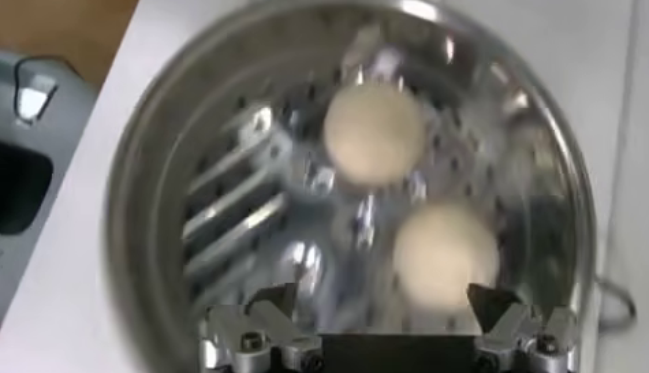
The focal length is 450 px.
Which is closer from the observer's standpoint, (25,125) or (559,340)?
(559,340)

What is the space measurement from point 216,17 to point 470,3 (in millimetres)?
316

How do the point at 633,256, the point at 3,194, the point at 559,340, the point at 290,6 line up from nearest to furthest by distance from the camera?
1. the point at 559,340
2. the point at 290,6
3. the point at 633,256
4. the point at 3,194

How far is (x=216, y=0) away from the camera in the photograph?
0.526 metres

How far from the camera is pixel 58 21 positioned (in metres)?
1.285

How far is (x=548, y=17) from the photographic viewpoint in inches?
22.51

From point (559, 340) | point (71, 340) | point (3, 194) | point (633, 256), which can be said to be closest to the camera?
point (559, 340)

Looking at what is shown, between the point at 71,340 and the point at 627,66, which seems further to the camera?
the point at 627,66

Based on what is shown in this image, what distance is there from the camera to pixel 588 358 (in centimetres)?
47.7

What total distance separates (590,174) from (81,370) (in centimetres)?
59.7

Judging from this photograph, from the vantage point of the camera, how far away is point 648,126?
1.762 ft

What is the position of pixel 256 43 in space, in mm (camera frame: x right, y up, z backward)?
(-48, 103, -326)

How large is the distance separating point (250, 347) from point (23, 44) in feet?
4.690

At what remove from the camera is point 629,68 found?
1.836ft

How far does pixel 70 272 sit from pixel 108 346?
0.264 ft

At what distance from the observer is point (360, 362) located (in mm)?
150

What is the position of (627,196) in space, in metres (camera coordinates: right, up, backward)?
(0.375, -0.012, -0.519)

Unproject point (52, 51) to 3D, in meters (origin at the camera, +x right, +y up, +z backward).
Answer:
(-0.730, 0.365, -1.266)

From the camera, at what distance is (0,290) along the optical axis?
90.5 cm

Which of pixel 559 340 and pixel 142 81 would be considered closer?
pixel 559 340

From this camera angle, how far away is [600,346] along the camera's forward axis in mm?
479

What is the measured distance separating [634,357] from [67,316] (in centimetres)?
60.2

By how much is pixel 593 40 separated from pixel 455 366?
59.3 centimetres
